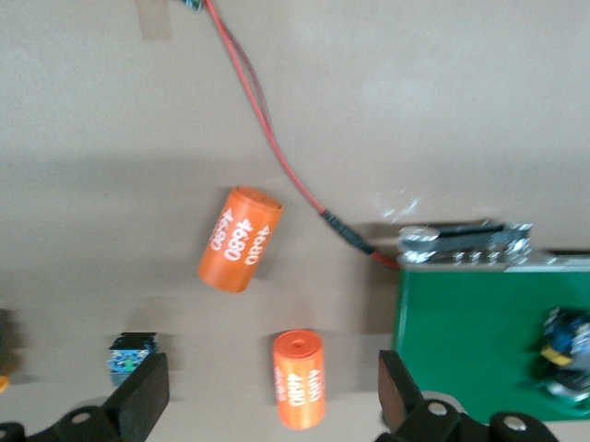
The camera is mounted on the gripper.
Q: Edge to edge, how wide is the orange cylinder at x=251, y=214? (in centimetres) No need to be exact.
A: Around 4 centimetres across.
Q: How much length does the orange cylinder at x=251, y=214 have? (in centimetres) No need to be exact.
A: Maybe 9 centimetres.
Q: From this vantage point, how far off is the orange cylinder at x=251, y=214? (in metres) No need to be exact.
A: It's 0.27 metres away.
